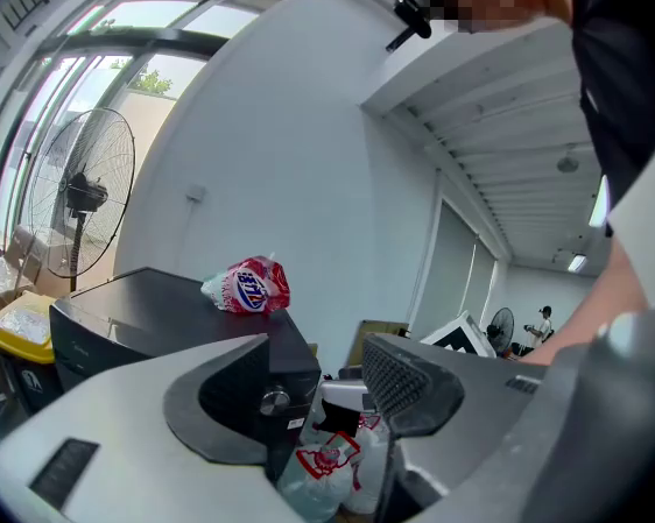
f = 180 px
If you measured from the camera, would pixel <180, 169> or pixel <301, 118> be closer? pixel <180, 169>
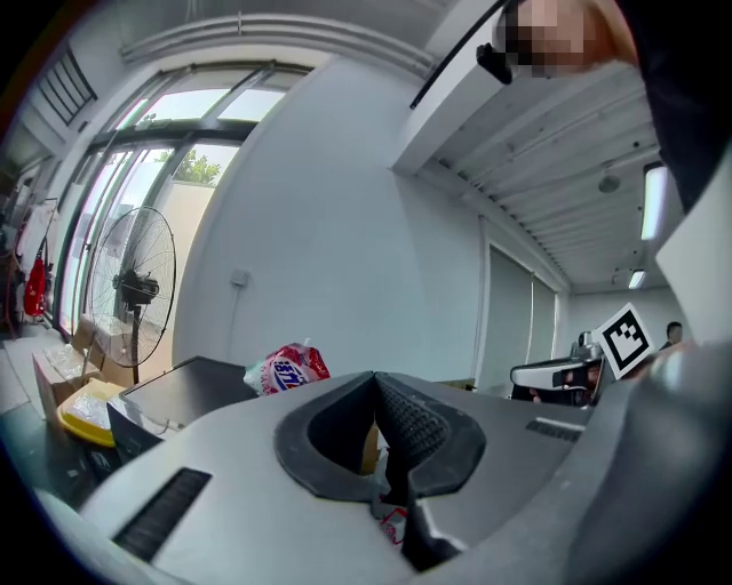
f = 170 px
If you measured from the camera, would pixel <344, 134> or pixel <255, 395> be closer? pixel <255, 395>
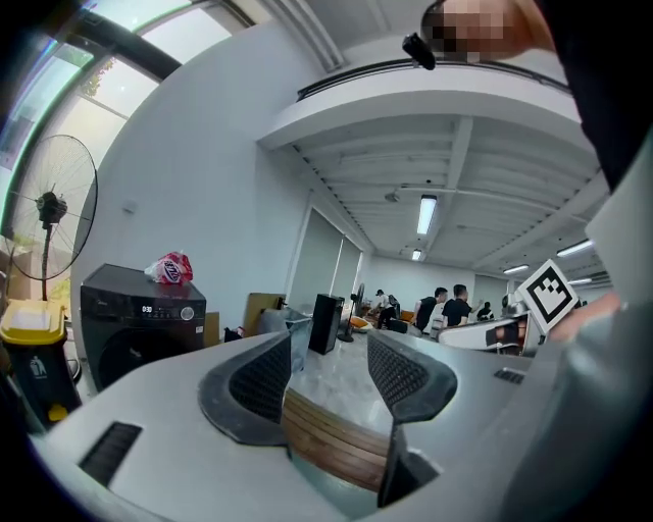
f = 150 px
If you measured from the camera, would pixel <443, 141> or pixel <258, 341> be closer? pixel <258, 341>
